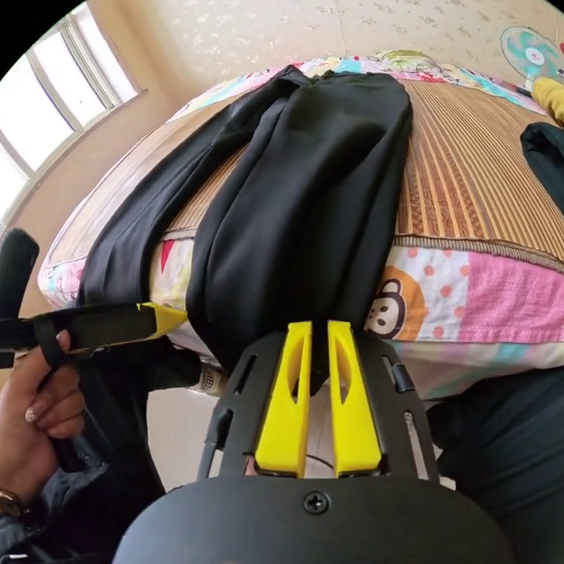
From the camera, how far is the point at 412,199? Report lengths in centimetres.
Roughly 20.3 cm.
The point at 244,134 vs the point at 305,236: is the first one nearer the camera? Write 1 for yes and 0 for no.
0
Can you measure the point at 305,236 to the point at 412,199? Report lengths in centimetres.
Roughly 12.2 cm.
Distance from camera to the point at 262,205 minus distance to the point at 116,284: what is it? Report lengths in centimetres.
Roughly -6.7 cm.
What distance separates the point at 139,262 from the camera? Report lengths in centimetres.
Roughly 26.8 cm.
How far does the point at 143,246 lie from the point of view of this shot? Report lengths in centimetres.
Roughly 27.2 cm.
